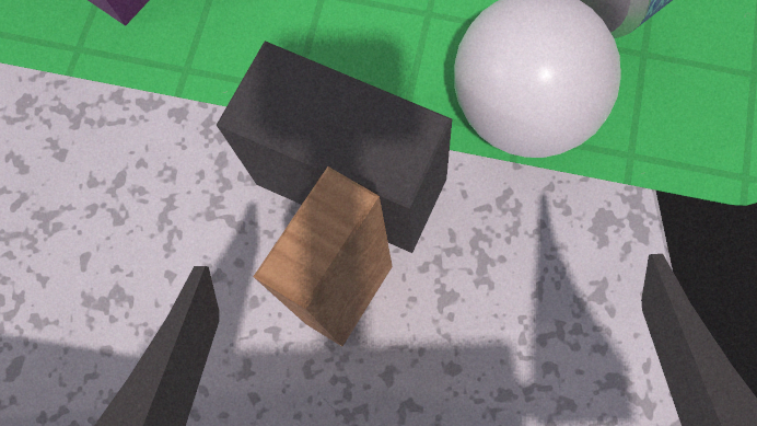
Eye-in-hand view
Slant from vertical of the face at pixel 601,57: 52°
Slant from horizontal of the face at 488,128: 83°
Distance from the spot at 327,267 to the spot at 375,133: 5.4 cm
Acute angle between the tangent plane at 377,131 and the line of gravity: 90°
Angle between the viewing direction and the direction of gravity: 16°
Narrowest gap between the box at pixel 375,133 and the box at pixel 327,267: 0.5 cm
